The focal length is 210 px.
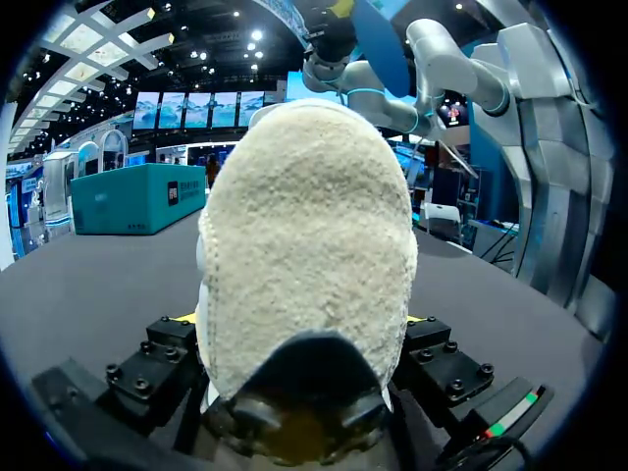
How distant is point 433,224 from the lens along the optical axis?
161.8cm

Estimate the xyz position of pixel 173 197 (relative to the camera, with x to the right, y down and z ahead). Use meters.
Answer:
(-0.314, -0.087, 0.406)

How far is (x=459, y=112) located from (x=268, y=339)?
5.08 metres

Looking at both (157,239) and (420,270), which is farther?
(157,239)

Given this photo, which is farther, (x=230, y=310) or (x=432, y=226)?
(x=432, y=226)

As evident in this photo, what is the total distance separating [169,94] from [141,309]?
6641mm

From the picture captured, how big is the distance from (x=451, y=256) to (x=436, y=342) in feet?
0.98

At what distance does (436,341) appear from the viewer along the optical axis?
64 millimetres

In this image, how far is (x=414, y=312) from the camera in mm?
158

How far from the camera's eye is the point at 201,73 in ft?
12.27

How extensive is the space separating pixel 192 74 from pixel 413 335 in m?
6.47

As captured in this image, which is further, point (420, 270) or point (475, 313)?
point (420, 270)

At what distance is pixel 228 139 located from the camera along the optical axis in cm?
470.0

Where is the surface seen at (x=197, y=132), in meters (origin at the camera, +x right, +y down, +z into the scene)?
(-2.923, -2.707, 4.468)

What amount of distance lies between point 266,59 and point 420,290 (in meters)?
5.75

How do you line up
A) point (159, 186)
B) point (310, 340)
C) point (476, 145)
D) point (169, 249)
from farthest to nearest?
1. point (476, 145)
2. point (159, 186)
3. point (169, 249)
4. point (310, 340)

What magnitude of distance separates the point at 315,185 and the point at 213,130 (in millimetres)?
5822

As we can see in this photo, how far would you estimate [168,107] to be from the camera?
156.58 inches

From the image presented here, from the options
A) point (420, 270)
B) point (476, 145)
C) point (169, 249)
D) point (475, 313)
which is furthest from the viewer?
point (476, 145)

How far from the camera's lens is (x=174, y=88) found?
12.497 feet

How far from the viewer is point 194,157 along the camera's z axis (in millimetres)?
4587

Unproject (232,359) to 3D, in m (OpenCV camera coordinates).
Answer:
(-0.020, 0.032, 0.044)

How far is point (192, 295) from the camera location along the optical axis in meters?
0.17
